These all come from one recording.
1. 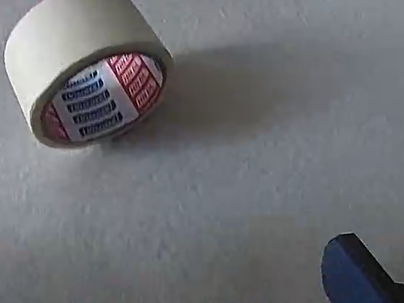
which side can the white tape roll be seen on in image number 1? left
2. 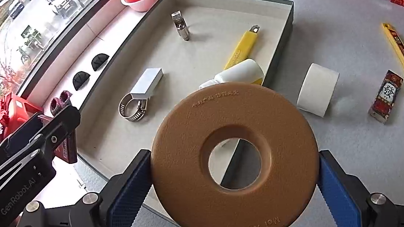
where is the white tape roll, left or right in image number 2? right
